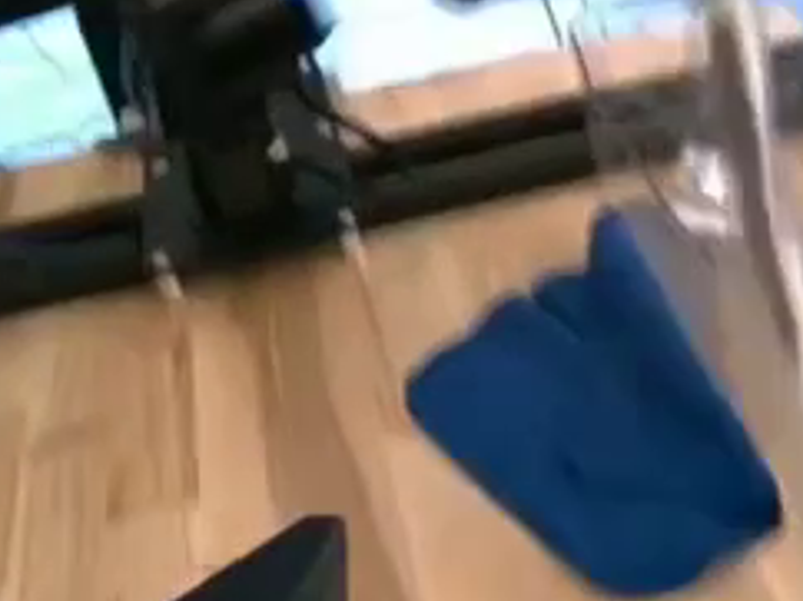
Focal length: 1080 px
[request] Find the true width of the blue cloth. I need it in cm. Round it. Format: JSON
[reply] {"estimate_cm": 11}
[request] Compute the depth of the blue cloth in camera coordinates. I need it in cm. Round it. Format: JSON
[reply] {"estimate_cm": 51}
